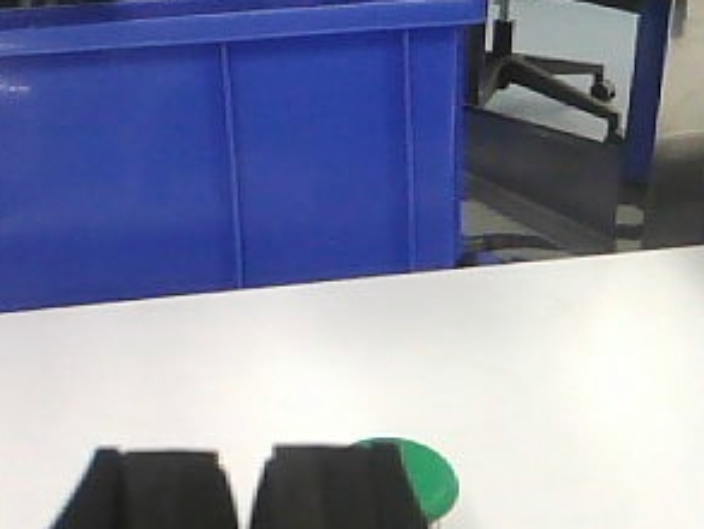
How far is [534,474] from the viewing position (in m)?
0.46

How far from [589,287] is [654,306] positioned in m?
0.03

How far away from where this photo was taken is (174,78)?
0.62m

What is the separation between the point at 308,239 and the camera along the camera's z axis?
667 mm

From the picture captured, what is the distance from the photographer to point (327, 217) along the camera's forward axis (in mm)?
666

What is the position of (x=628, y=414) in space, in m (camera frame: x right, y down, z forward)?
(0.111, 0.061, 0.498)

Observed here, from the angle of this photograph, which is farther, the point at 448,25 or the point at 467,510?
the point at 448,25

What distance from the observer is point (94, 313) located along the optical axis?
0.57m

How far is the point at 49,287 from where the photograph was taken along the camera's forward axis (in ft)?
2.10

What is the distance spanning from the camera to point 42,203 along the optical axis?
0.62 meters

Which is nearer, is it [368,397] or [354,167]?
[368,397]

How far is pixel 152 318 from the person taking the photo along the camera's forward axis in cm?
56.4

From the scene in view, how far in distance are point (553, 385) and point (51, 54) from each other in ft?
0.98

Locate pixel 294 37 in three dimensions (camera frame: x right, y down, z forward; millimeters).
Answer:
(-31, -121, 629)

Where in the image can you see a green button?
(416, 477)

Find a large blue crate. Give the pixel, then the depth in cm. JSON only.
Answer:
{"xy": [32, 171], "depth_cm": 61.7}

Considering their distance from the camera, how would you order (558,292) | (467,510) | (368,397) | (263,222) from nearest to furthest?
(467,510) → (368,397) → (558,292) → (263,222)

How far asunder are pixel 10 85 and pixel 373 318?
22.3 cm

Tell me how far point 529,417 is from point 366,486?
0.40 meters
